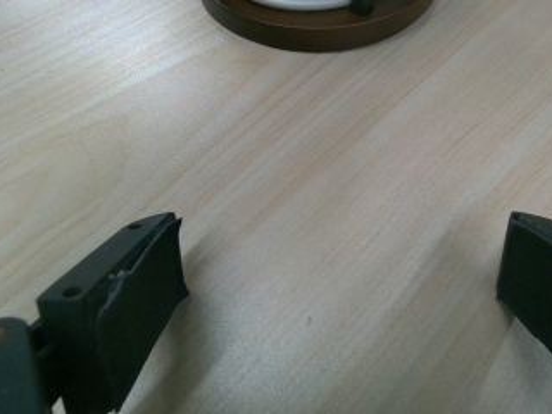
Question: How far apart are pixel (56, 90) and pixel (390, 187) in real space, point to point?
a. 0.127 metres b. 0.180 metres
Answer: a

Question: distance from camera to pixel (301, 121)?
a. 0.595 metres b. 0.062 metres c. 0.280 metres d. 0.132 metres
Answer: d

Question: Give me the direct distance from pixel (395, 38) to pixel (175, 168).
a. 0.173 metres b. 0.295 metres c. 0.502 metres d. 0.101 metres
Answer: d

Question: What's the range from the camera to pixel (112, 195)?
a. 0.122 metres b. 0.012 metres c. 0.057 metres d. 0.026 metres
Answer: a

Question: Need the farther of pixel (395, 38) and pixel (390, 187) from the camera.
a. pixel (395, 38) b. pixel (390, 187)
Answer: a

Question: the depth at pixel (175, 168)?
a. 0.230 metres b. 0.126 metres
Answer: b

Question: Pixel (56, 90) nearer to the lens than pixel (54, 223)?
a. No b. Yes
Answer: a

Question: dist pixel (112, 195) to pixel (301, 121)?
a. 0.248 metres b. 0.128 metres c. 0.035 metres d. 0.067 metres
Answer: d

